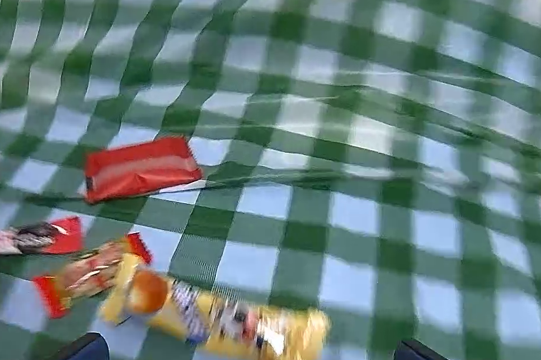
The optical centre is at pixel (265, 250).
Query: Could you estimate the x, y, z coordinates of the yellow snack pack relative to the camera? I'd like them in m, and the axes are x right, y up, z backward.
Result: [0.017, -0.056, -0.223]
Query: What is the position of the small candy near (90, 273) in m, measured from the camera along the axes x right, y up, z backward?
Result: [-0.095, -0.023, -0.248]
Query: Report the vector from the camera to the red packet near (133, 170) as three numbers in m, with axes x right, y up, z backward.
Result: [-0.084, 0.046, -0.303]
